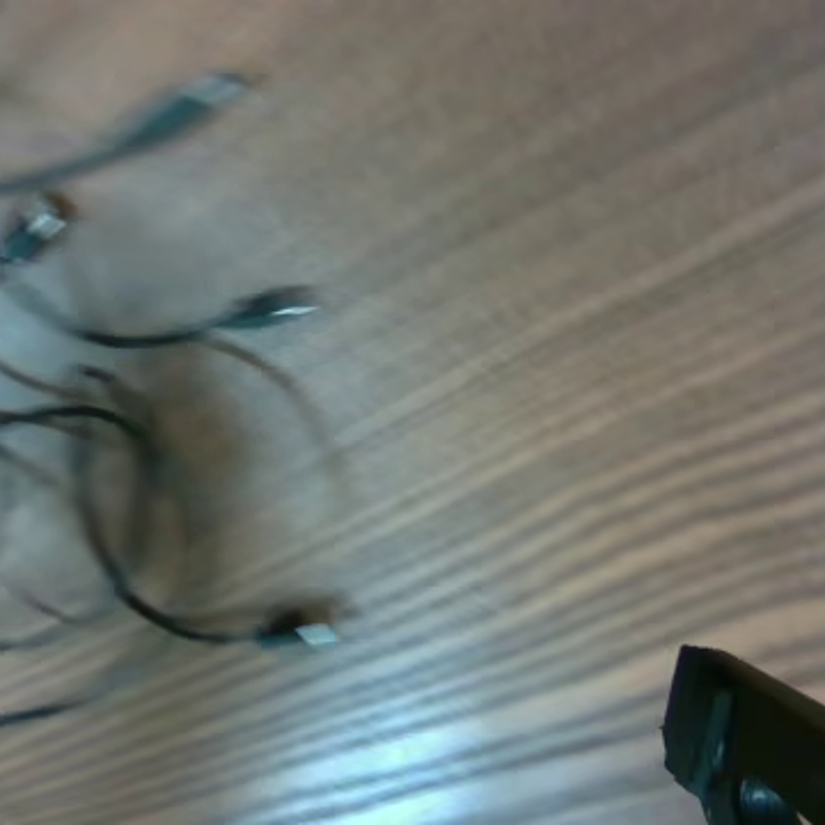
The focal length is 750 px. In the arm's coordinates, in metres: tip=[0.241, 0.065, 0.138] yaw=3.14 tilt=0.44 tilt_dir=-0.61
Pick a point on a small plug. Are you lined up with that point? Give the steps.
Small plug: pixel (280, 305)
Where the gripper would land: (503, 443)
Error right in the picture ≈ -0.075 m
Error up in the picture ≈ 0.041 m
Picture right, in the arm's axes = (cos(yaw), sin(yaw)) = (cos(3.14), sin(3.14)) = (-1.000, 0.002)
Picture up, in the arm's axes = (-sin(yaw), cos(yaw)) = (-0.002, -1.000)
Move = error right × picture right + error up × picture up = -0.075 × (-1.000, 0.002) + 0.041 × (-0.002, -1.000) = (0.075, -0.041) m
Target = tip + move = (0.241, 0.065) + (0.075, -0.041) = (0.316, 0.024) m
Length of the move = √(0.075² + (-0.041)²) = 0.085 m
Lined up (within 0.02 m)? 0.085 ≥ 0.02, so no
